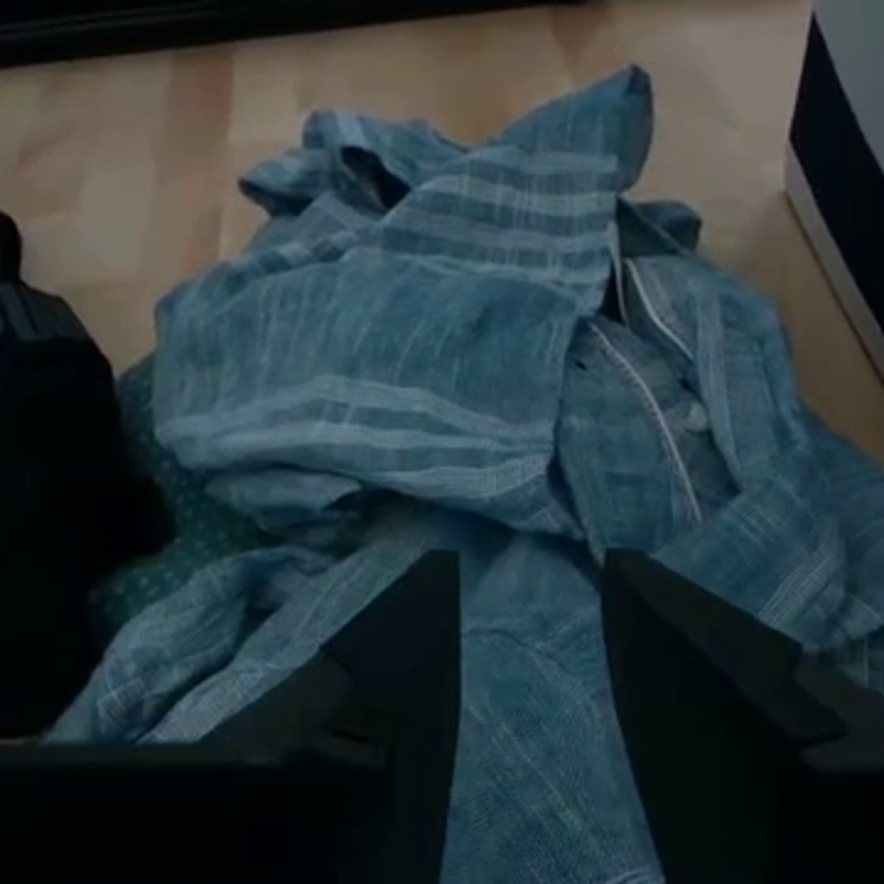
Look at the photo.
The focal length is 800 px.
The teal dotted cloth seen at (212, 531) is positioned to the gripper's left.
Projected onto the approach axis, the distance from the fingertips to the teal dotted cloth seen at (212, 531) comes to 16.6 cm.
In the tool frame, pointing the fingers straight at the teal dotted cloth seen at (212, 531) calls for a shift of 9.9 cm to the left and 7.6 cm down.
